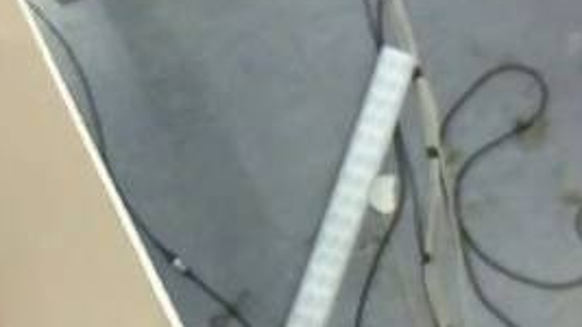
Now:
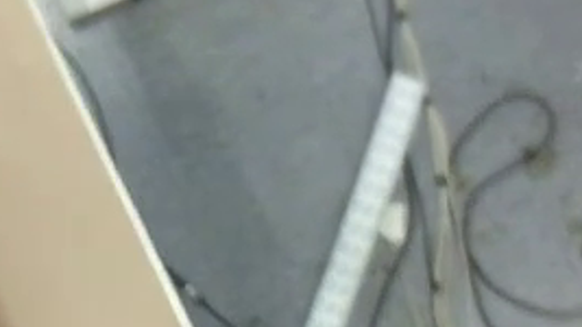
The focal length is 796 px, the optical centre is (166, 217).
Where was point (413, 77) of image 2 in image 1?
[403, 49]
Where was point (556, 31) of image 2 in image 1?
[549, 4]
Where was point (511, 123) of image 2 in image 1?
[503, 95]
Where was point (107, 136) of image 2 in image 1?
[95, 111]
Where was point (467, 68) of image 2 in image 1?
[459, 41]
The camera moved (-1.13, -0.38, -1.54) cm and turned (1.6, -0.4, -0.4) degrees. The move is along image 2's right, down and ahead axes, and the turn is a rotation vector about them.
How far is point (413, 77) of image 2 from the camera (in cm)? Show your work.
In image 1: (403, 49)
Lens distortion: too large to triangulate
Estimated depth ≈ 136.3 cm
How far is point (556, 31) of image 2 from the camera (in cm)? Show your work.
In image 1: (549, 4)
Lens distortion: too large to triangulate
Estimated depth ≈ 134.0 cm
